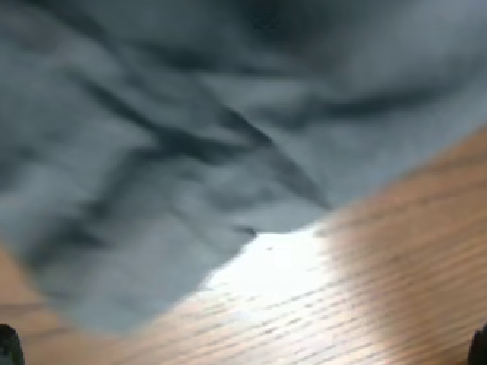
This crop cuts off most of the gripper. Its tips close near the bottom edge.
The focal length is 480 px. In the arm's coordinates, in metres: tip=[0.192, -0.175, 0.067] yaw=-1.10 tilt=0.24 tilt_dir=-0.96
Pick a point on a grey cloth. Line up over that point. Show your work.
Grey cloth: pixel (148, 85)
Going straight down, the gripper lands at: (192, 183)
Offset right in the image ≈ -0.012 m
Offset up in the image ≈ 0.035 m
Image right, in the arm's axes = (cos(yaw), sin(yaw)) = (cos(-1.10), sin(-1.10)) = (0.454, -0.891)
Image up, in the arm's axes = (-sin(yaw), cos(yaw)) = (0.891, 0.454)
Move = offset right × image right + offset up × image up = -0.012 × (0.454, -0.891) + 0.035 × (0.891, 0.454) = (0.026, 0.027) m
Goal = tip + move = (0.192, -0.175) + (0.026, 0.027) = (0.218, -0.148) m
Length of the move = √(0.026² + 0.027²) = 0.037 m
Already lined up (within 0.02 m)? 0.037 ≥ 0.02, so no
